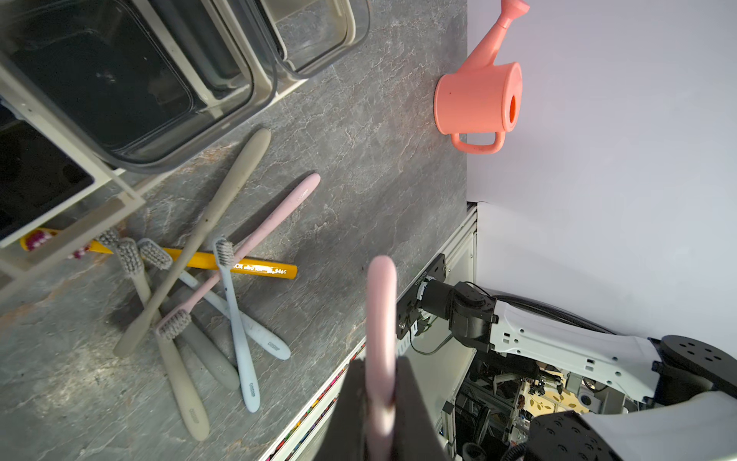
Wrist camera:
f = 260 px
deeper of the surface at (679, 312) and the surface at (257, 175): surface at (679, 312)
camera-nearest of the surface at (423, 194) and the surface at (181, 157): surface at (181, 157)
the surface at (222, 237) camera distance (cm): 20
est. distance the surface at (600, 103) to the surface at (257, 175) (cm): 61
the surface at (600, 103) camera distance (cm): 48
